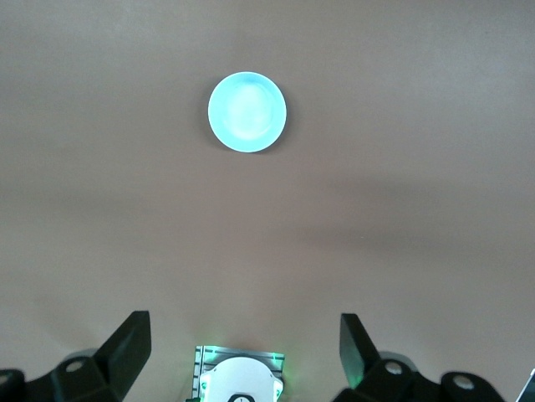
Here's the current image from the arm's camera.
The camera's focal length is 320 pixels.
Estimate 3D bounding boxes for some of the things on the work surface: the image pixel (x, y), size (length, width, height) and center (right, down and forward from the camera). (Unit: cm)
light blue bowl: [247, 111]; [12.3, 12.0, 2.0]; [-3.2, -14.3, 52.8] cm

